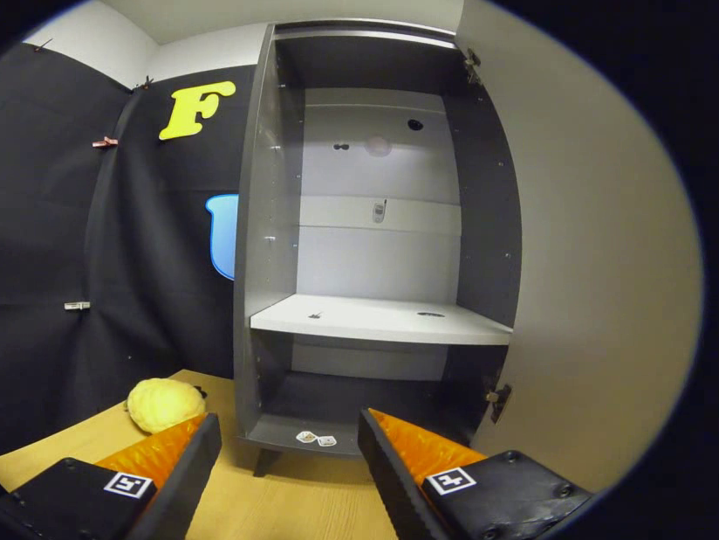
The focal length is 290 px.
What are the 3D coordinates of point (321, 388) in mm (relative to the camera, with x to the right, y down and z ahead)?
(-64, 261, 499)

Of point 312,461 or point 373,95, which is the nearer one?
point 312,461

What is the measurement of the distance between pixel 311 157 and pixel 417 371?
0.59 m

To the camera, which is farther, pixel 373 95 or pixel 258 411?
pixel 373 95

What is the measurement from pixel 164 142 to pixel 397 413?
3.723ft

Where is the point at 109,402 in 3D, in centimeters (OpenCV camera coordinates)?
(-92.0, 57.7, 63.1)

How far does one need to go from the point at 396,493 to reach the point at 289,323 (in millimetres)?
276

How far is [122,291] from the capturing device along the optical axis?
0.71 m

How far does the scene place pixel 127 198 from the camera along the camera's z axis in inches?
27.39

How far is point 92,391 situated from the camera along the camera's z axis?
59.3 cm

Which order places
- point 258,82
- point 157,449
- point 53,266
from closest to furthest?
point 157,449
point 258,82
point 53,266

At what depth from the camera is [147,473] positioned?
0.171 feet

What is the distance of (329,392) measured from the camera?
0.48 metres

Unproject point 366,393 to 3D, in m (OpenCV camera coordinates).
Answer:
(0.024, 0.265, 0.493)

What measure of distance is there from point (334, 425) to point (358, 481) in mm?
139

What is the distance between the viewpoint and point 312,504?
0.907ft

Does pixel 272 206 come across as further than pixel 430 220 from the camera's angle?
No

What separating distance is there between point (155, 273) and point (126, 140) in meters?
0.66

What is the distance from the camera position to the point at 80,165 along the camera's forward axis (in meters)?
0.55

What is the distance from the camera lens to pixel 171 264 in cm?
72.0

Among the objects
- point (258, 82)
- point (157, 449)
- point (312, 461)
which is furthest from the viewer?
point (312, 461)

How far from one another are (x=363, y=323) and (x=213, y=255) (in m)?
0.58

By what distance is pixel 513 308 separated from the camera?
34.9 centimetres
